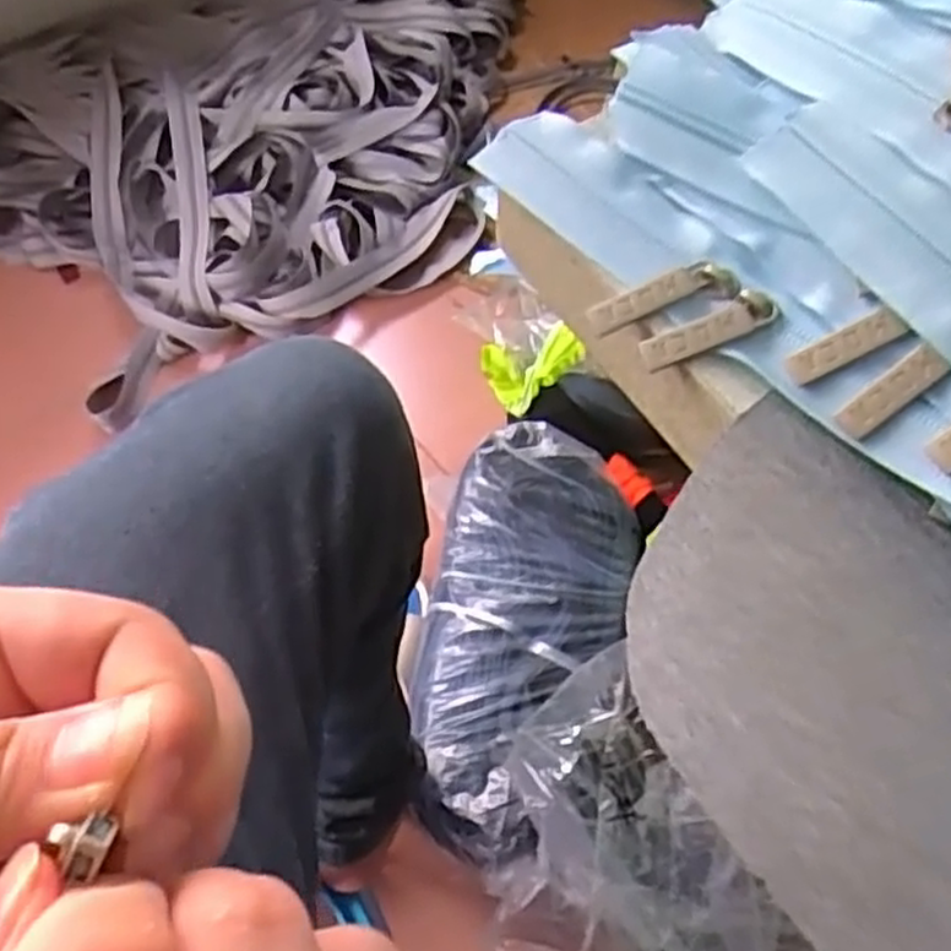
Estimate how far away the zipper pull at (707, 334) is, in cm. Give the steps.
Opposite edges: (644, 363), (770, 299)
True size: about 3.9 cm
Size in pixels = sqrt((770 - 644)^2 + (363 - 299)^2) = 141 px
Focal length: about 920 px
Depth = focal length * true size / size in pixels = 920 * 3.9 / 141 = 25.4 cm
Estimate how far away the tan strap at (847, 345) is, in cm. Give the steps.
Opposite edges: (788, 375), (900, 318)
True size: about 3.3 cm
Size in pixels = sqrt((900 - 788)^2 + (375 - 318)^2) = 126 px
Depth = focal length * true size / size in pixels = 920 * 3.3 / 126 = 24.1 cm
